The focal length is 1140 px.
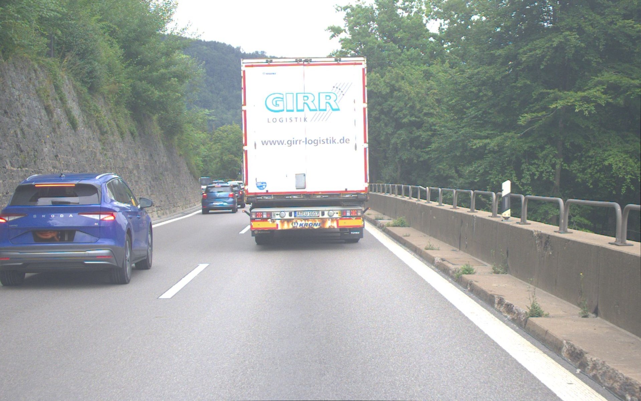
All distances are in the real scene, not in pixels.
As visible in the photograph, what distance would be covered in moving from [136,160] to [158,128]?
9.34 m

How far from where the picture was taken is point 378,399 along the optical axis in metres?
7.82

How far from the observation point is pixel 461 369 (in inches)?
362

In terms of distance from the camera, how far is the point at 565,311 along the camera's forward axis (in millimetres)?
11929

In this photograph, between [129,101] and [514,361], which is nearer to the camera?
[514,361]

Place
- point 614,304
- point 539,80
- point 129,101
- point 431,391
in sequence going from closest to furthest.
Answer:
point 431,391, point 614,304, point 129,101, point 539,80

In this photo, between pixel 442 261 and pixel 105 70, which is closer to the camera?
pixel 442 261

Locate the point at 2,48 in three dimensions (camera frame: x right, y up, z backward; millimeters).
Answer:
(-7381, 3433, -26691)

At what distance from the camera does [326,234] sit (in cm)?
2457

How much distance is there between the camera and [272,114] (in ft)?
74.1

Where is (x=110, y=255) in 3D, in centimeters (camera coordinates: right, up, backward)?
(-269, -76, -1477)

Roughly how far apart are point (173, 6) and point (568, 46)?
2071 cm

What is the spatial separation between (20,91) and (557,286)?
19.1 m

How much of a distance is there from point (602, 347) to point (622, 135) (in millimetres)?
47960

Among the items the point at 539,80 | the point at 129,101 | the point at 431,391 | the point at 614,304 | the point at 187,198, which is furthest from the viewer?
the point at 187,198

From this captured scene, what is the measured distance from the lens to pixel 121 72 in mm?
45689

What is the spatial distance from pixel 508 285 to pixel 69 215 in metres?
5.68

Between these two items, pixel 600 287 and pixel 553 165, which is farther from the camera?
pixel 553 165

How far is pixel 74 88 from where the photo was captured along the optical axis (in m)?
36.2

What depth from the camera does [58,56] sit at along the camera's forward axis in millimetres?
33884

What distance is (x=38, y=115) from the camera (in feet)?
99.6

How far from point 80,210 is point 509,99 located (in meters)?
43.6

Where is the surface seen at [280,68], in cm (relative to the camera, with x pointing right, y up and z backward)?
(-74, 250, -2254)
